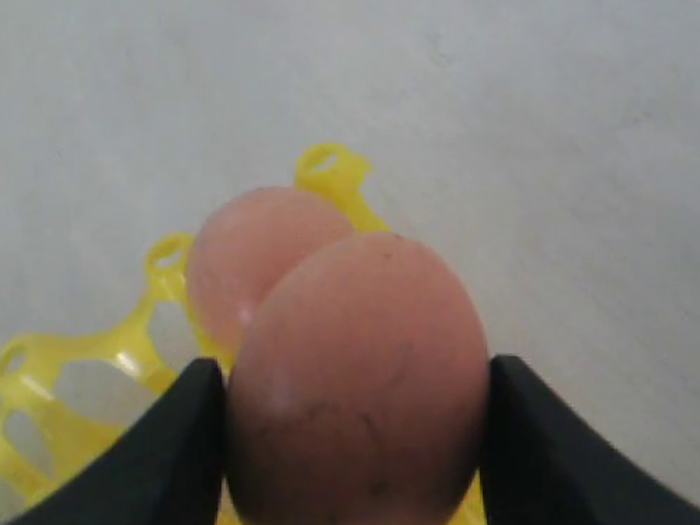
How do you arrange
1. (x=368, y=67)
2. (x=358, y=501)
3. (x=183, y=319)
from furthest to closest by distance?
(x=368, y=67) → (x=183, y=319) → (x=358, y=501)

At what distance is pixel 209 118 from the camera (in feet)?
0.916

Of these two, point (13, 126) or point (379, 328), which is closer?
point (379, 328)

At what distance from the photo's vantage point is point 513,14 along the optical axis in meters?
0.252

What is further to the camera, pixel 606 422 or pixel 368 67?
pixel 368 67

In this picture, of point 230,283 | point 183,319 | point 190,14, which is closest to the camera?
point 230,283

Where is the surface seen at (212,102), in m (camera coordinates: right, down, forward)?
(-0.056, -0.065, 0.283)

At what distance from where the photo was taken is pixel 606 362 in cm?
18.3

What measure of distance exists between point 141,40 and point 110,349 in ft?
0.576

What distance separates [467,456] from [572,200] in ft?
0.402

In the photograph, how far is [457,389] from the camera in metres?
0.104

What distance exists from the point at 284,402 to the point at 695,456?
114 mm

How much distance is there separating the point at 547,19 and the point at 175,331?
166 mm

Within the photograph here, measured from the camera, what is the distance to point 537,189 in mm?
214

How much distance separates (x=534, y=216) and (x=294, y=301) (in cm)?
12.2

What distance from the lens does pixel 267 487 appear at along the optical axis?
0.103 metres

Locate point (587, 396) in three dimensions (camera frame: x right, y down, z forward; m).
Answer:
(0.061, 0.034, 0.181)

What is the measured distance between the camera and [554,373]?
0.612 ft

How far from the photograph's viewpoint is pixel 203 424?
0.103 metres

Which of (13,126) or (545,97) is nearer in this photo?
(545,97)

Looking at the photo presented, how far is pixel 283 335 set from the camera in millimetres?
106

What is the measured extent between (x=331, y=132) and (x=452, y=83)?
0.047 meters

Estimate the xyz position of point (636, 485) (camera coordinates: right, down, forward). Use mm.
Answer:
(32, 25, 80)
